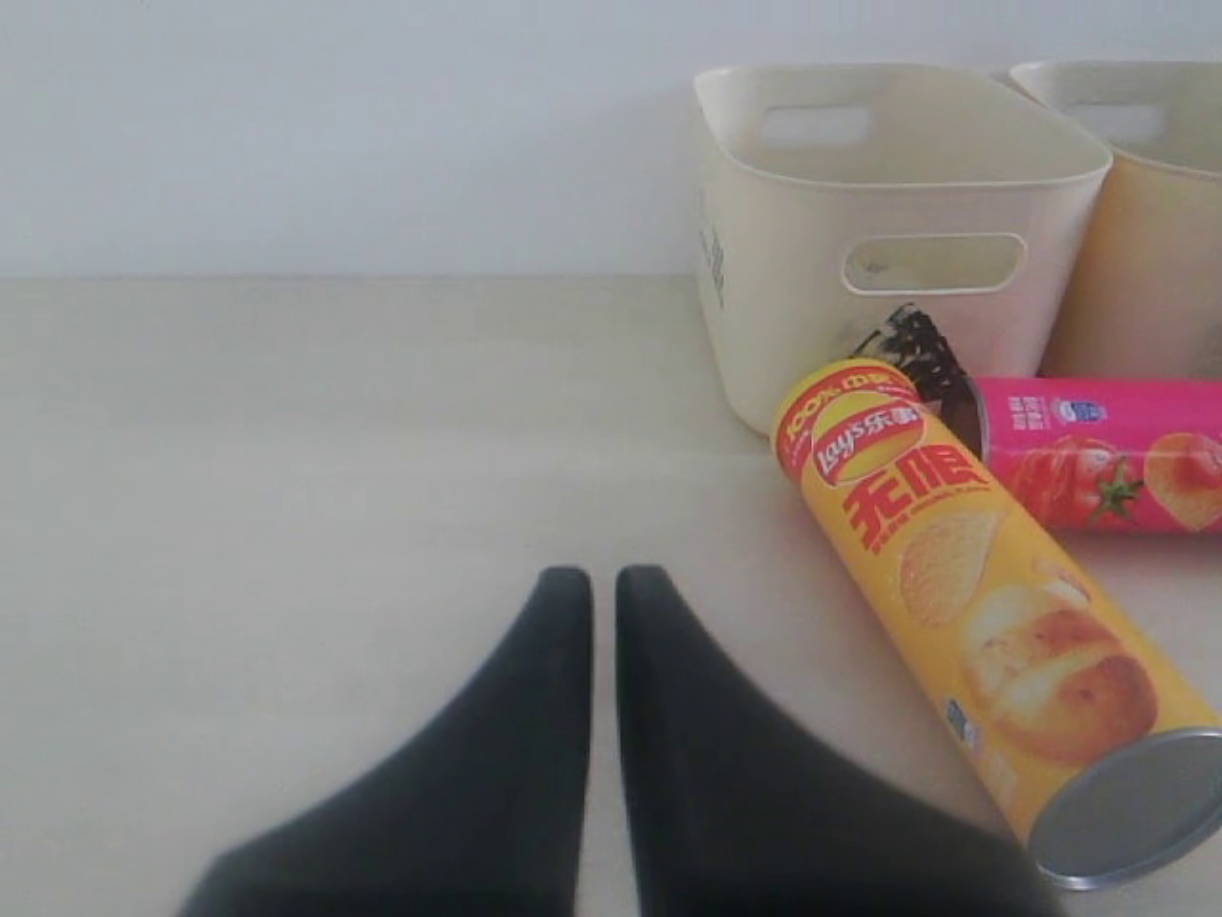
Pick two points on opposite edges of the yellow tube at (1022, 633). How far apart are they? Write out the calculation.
Physical span ~ 22.5 cm
Opposite edges: (840, 361), (1172, 858)
Span in the image = sqrt((1172 - 840)**2 + (858 - 361)**2) = 598 px
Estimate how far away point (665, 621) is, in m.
0.099
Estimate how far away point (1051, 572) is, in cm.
31.0
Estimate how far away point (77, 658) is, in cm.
38.2
